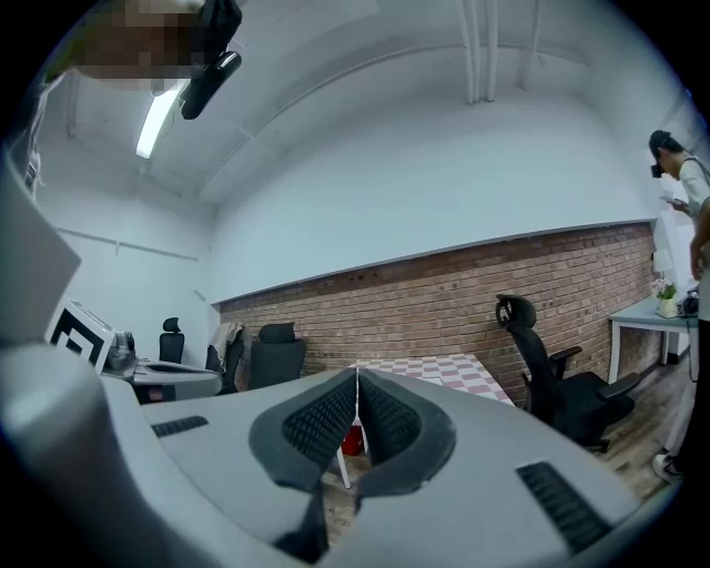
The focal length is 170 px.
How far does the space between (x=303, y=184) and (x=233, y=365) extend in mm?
1869

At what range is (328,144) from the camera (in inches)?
55.38

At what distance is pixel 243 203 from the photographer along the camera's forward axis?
1.942m

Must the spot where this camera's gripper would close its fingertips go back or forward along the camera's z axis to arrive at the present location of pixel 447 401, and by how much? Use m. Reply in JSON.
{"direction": "back", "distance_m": 0.043}

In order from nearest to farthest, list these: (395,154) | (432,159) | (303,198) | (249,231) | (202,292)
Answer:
(432,159), (395,154), (303,198), (249,231), (202,292)

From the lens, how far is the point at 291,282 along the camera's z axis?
4.591 feet

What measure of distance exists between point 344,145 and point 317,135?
1.679 feet

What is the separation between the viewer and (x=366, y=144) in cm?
122.8

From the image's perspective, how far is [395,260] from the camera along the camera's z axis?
1084 mm

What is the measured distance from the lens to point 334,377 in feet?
0.311

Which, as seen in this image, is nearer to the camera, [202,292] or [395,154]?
[395,154]

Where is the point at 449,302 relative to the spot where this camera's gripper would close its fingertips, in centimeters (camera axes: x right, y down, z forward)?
(61.5, 6.5, 90.0)

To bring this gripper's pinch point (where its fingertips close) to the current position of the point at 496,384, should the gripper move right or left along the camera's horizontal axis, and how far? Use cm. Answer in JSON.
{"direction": "right", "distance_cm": 55.1}

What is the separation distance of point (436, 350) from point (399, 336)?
0.856 ft

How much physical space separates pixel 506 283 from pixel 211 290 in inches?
134.65

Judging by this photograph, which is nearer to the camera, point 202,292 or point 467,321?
point 467,321

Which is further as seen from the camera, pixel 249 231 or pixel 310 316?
pixel 249 231

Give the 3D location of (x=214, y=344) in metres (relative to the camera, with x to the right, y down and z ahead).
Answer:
(-1.421, 0.604, 1.330)

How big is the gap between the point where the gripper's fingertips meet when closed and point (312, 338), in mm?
1406

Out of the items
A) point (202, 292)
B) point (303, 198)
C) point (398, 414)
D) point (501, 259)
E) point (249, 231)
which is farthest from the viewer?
point (202, 292)

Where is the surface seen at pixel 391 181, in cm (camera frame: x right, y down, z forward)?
(25.5, -76.1, 111.0)

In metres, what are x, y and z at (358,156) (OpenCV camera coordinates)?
(0.021, -1.104, 1.247)

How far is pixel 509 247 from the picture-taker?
0.871 meters

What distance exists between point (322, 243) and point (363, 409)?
1295 millimetres

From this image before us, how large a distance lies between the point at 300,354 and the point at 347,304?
20.42 inches

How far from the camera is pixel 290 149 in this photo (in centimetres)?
163.9

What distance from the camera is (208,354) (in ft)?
4.432
